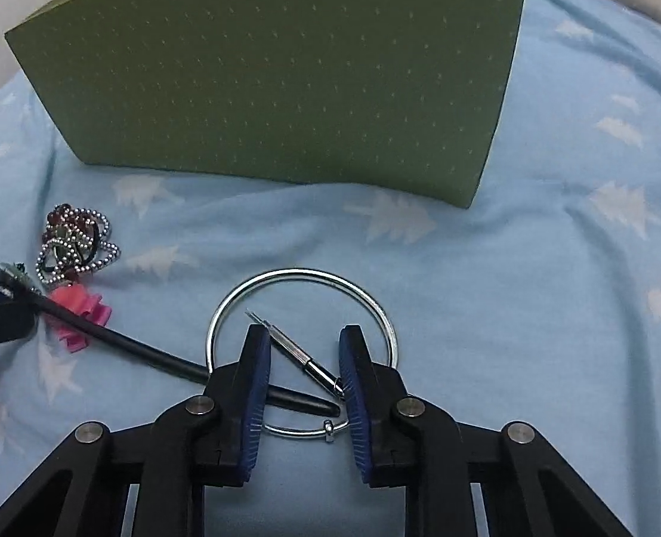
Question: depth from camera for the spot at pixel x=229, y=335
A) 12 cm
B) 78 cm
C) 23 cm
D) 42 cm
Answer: A

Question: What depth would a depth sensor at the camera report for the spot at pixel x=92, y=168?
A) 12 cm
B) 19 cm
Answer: B

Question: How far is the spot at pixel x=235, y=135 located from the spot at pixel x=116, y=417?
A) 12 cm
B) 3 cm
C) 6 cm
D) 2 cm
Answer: A

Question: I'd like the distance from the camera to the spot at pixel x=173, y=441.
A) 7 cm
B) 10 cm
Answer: A

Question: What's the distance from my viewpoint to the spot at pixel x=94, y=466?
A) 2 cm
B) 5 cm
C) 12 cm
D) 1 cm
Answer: B

